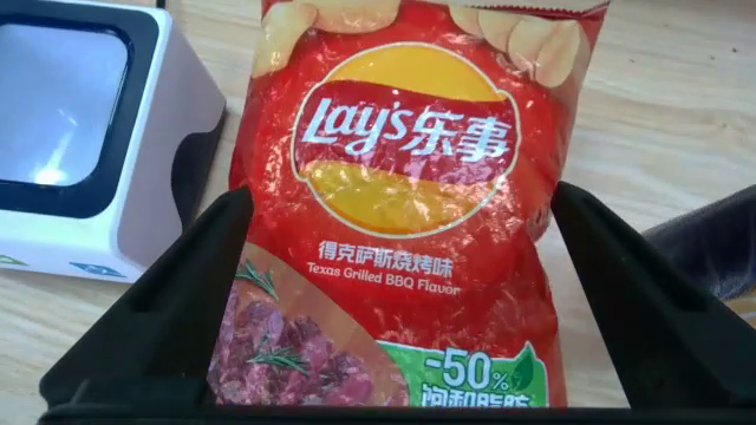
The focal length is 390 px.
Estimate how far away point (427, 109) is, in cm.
14.7
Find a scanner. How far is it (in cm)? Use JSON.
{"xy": [83, 142], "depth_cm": 15.5}
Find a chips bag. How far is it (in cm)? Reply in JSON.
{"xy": [402, 224], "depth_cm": 13.7}
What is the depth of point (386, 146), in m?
0.144
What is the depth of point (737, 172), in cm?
22.4
